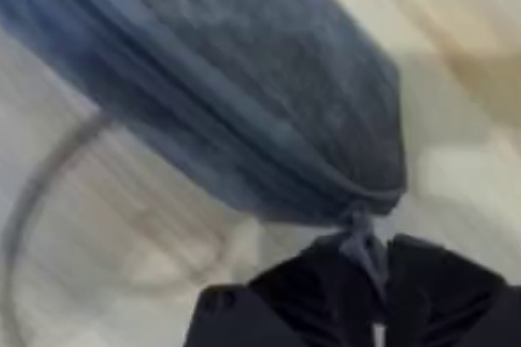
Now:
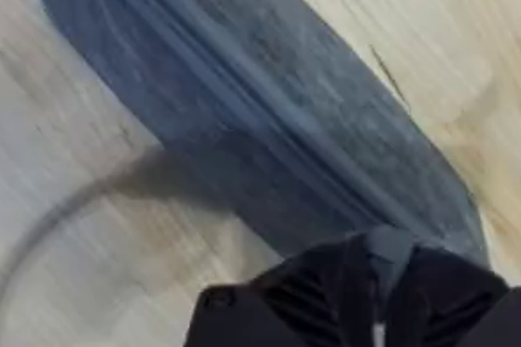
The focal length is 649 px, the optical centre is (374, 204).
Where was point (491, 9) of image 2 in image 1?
out of view
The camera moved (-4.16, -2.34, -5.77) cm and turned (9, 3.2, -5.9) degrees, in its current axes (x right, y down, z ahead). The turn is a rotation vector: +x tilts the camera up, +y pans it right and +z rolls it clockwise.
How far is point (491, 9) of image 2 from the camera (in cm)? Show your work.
In image 1: out of view, so can't triangulate
Estimated depth ≈ 31.7 cm
